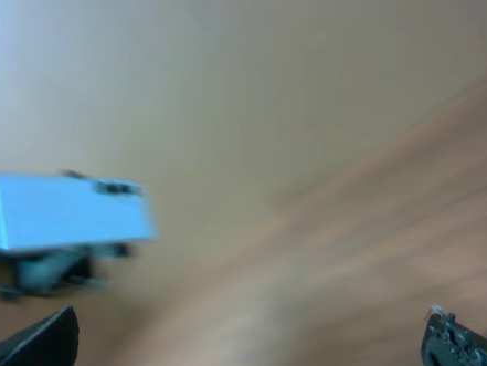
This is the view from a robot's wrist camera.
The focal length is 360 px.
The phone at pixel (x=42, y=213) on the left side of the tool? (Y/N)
Y
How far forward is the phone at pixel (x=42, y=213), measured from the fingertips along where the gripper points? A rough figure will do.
20 cm
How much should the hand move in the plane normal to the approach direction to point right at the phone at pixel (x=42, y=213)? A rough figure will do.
left: 18 cm and down: 7 cm
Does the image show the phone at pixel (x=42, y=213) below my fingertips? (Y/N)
N
